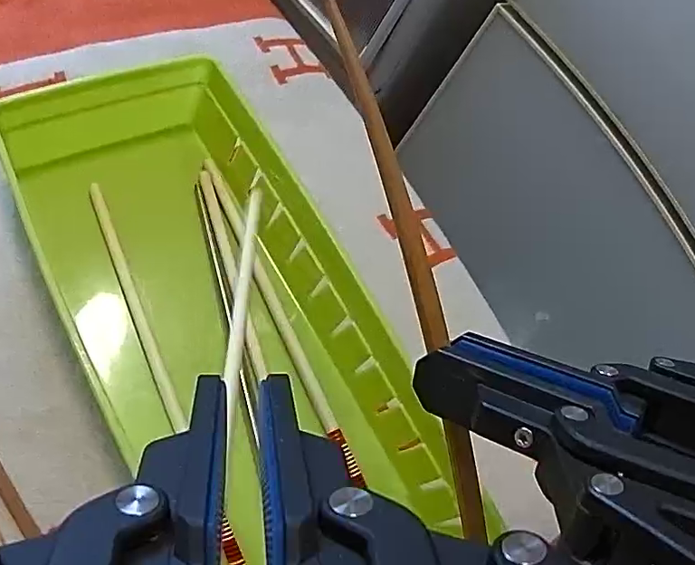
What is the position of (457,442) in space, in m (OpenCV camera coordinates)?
(0.033, 0.046, 0.155)

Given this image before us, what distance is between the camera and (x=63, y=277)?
8.79 inches

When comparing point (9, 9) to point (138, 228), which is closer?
point (138, 228)

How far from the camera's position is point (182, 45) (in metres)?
0.317

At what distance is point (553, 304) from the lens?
65.1cm

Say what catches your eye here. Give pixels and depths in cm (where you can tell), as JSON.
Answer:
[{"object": "green tray", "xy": [92, 111], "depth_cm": 23.6}, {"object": "pale chopstick", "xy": [242, 292]}]

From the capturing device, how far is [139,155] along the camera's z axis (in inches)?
10.51

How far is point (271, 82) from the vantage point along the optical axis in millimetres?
330

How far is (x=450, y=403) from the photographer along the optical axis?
0.477ft

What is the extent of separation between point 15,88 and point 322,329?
21.2 centimetres

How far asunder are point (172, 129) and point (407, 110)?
1.804ft

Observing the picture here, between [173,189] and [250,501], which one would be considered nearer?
[250,501]

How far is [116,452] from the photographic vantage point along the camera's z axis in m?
0.204

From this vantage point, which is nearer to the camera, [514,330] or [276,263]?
[276,263]

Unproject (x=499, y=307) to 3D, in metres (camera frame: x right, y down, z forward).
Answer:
(0.202, 0.034, 0.719)

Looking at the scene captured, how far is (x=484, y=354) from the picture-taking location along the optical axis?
149 millimetres

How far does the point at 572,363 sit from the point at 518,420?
1.922 ft
